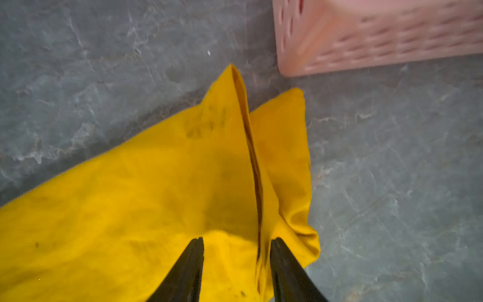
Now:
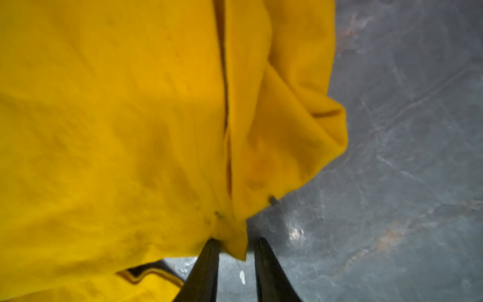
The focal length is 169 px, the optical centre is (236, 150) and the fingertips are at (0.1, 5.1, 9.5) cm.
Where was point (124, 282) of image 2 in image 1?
out of view
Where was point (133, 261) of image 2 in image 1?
out of view
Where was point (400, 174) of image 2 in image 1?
[355, 256]
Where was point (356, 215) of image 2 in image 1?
[330, 283]
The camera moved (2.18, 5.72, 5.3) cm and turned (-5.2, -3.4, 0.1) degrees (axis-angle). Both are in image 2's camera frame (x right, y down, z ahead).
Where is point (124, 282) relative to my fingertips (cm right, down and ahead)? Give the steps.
In image 1: out of view, so can't triangulate
Depth ~ 9.7 cm
Right of the camera ~ -6.5 cm
Down from the camera ~ 7.1 cm
From the fingertips = (right, down, depth) - fingertips = (-6.5, 7.1, 9.7) - (0.1, 5.1, 9.5) = (-6.6, 2.0, 0.2) cm
Would closing now pinch that exact spot? no
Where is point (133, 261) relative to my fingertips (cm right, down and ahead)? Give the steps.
In image 1: out of view, so can't triangulate
Depth ~ 9.2 cm
Right of the camera ~ -5.6 cm
Down from the camera ~ 5.6 cm
From the fingertips = (right, down, depth) - fingertips = (-5.6, 5.6, 9.2) - (0.1, 5.1, 9.5) = (-5.7, 0.5, -0.3) cm
Would closing now pinch that exact spot? no
